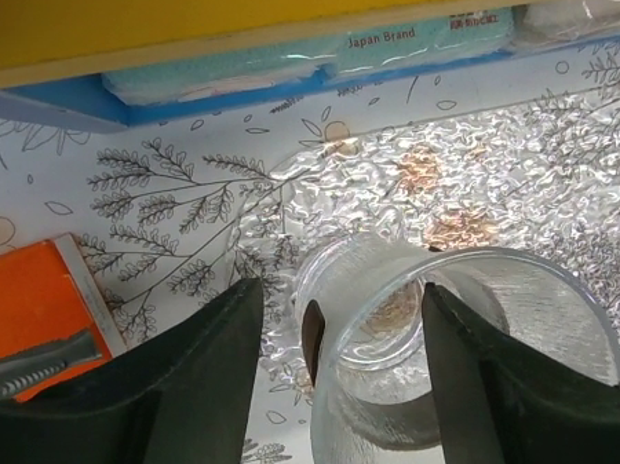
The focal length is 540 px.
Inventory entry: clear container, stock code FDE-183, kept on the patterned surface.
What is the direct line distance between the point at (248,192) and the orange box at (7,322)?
Approximately 10.0 centimeters.

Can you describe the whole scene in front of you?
My two dark gripper fingers are at a clear, round-rimmed container above a surface with a leafy line-drawn pattern, partly covered by a shiny, crinkled transparent sheet. An orange object with a dark ridged item on it sits at the left. Along the top are a yellow edge and a blue one, with pale packages between them.

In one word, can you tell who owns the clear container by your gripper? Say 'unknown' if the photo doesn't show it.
Unknown

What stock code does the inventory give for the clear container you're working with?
The inventory gives its stock code as FDE-183.

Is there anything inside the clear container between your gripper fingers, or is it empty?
It looks empty.

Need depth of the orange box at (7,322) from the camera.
About 20.0 centimeters.

